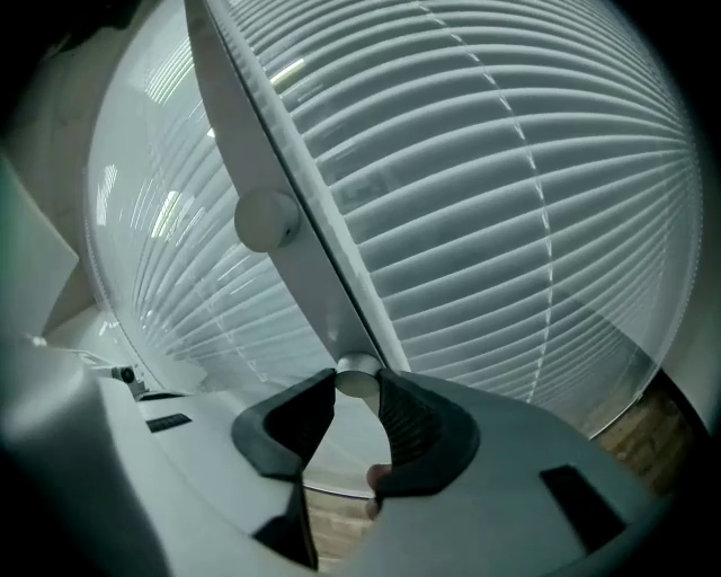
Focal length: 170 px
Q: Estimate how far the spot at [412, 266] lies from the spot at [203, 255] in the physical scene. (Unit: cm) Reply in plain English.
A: They're about 21.6 cm apart.
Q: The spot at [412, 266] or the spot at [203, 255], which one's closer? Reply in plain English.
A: Pretty sure it's the spot at [412, 266].
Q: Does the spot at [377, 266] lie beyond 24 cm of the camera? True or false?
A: False.
